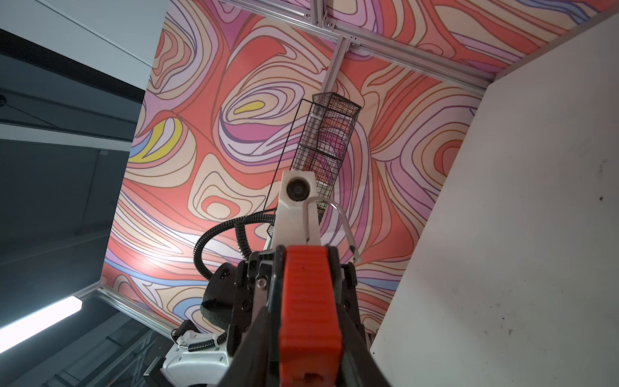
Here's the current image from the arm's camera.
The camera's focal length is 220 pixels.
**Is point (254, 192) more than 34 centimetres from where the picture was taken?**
yes

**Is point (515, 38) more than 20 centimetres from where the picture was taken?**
yes

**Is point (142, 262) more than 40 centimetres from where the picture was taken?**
yes

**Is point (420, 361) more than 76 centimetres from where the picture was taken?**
no

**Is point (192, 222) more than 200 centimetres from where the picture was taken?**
no

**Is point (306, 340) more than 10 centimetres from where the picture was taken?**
no

